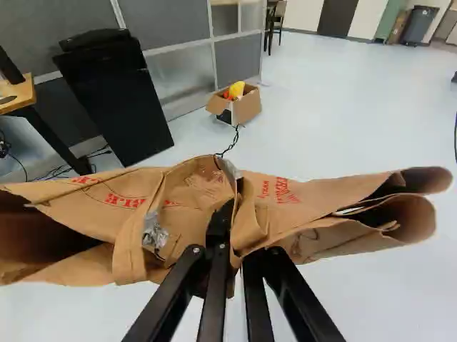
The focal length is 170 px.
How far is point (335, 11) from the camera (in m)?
5.044
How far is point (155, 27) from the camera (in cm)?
133.5
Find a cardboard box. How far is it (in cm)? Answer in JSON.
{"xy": [235, 112], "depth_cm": 165.7}
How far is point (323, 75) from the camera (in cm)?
284.7
